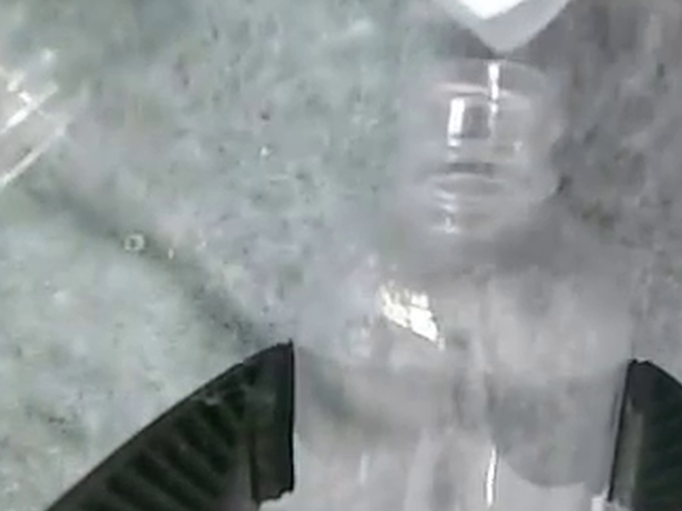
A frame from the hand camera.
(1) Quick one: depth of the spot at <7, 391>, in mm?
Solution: Roughly 153 mm.
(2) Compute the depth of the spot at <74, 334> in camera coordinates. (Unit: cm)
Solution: Roughly 14.6 cm.
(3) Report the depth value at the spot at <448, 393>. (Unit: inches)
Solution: Roughly 4.9 in.
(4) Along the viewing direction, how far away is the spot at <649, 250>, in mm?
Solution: Roughly 131 mm.
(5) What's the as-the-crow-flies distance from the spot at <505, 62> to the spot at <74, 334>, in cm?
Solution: Roughly 7.6 cm.
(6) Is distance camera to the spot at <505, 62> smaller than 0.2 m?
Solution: Yes.
